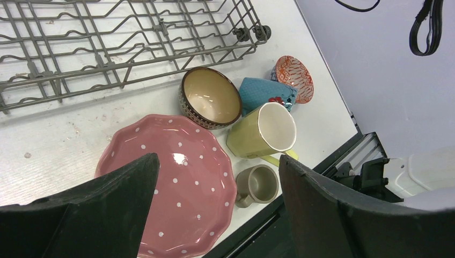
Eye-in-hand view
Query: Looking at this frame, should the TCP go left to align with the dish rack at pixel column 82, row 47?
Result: Yes
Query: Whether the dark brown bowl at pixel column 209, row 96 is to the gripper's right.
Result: No
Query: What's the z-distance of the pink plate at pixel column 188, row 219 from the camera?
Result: Looks like 32.0cm.
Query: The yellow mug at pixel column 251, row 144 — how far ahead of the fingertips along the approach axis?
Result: About 14.1cm along the axis.
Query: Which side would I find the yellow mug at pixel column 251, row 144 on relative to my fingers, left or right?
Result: My answer: right.
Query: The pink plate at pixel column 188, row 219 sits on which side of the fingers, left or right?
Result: My answer: left.
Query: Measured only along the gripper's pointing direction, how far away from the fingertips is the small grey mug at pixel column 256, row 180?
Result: Close to 12.7cm.
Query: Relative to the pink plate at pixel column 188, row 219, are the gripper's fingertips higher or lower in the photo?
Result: In the photo, the gripper's fingertips appear higher than the pink plate at pixel column 188, row 219.
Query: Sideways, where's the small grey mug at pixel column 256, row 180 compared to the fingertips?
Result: Maybe 6.1cm right.
